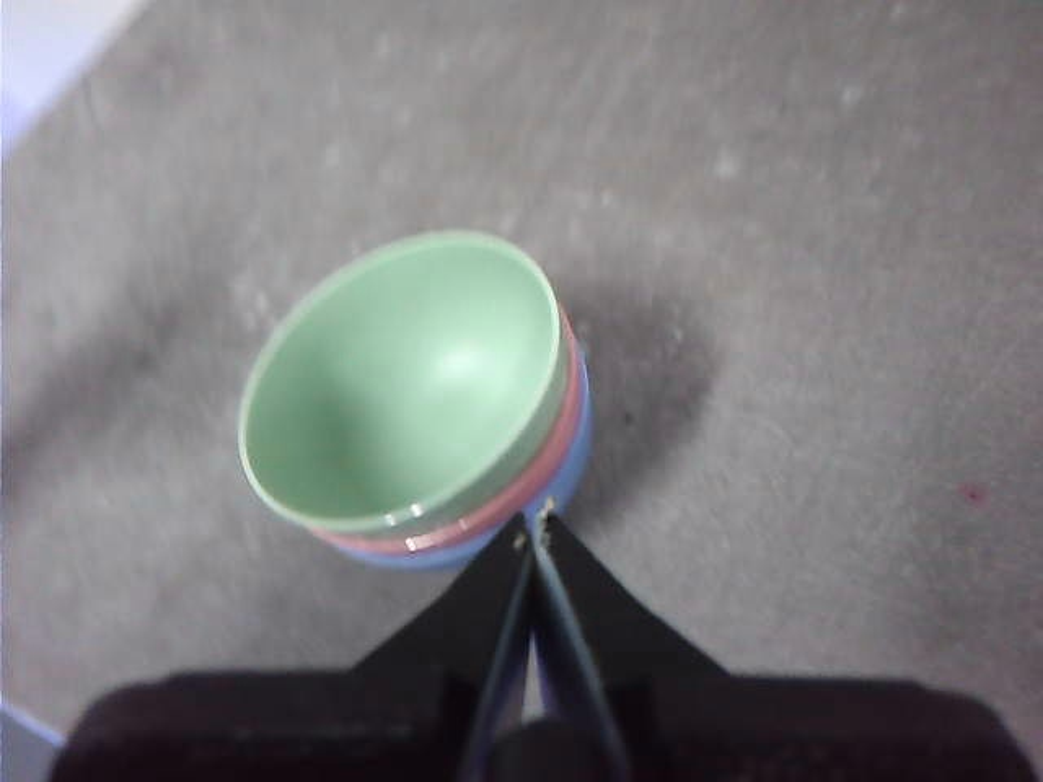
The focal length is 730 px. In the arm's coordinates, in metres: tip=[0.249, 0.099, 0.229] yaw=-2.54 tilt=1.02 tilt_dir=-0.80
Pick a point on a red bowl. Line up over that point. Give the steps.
Red bowl: pixel (563, 427)
Going straight down, the gripper lands at: (669, 751)
Error right in the picture ≈ -0.022 m
Error up in the picture ≈ 0.107 m
Picture right, in the arm's axes = (cos(yaw), sin(yaw)) = (cos(-2.54), sin(-2.54)) = (-0.824, -0.566)
Picture up, in the arm's axes = (-sin(yaw), cos(yaw)) = (0.566, -0.824)
Move = error right × picture right + error up × picture up = -0.022 × (-0.824, -0.566) + 0.107 × (0.566, -0.824) = (0.079, -0.076) m
Goal = tip + move = (0.249, 0.099) + (0.079, -0.076) = (0.328, 0.023) m
Distance to move = √(0.079² + (-0.076)²) = 0.110 m
Lined up before moving (within 0.02 m)? 0.110 ≥ 0.02, so no
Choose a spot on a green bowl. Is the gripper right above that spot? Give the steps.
Green bowl: pixel (406, 378)
Going straight down, the gripper lands at: (669, 751)
Error right in the picture ≈ -0.113 m
Error up in the picture ≈ 0.173 m
Picture right, in the arm's axes = (cos(yaw), sin(yaw)) = (cos(-2.54), sin(-2.54)) = (-0.824, -0.566)
Picture up, in the arm's axes = (-sin(yaw), cos(yaw)) = (0.566, -0.824)
Move = error right × picture right + error up × picture up = -0.113 × (-0.824, -0.566) + 0.173 × (0.566, -0.824) = (0.191, -0.079) m
Goal = tip + move = (0.249, 0.099) + (0.191, -0.079) = (0.440, 0.020) m
Distance to move = √(0.191² + (-0.079)²) = 0.207 m
Lined up (within 0.02 m)? 0.207 ≥ 0.02, so no
